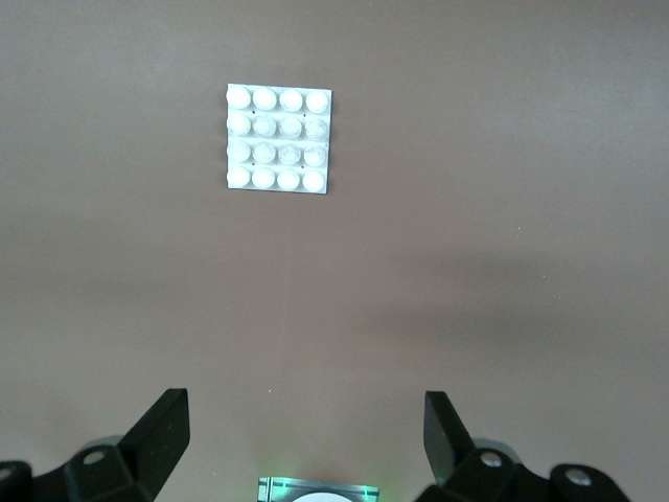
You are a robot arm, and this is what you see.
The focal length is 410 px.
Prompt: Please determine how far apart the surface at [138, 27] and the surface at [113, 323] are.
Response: It comes to 39.4cm.

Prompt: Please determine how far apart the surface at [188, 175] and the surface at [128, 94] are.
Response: It comes to 12.1cm.

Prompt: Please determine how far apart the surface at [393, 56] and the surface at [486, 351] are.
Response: It comes to 42.0cm.

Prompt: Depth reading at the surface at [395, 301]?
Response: Roughly 56.7cm from the viewpoint.

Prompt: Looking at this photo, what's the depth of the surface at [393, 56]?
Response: 49.0cm, roughly.

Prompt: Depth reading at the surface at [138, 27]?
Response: Depth: 48.3cm.

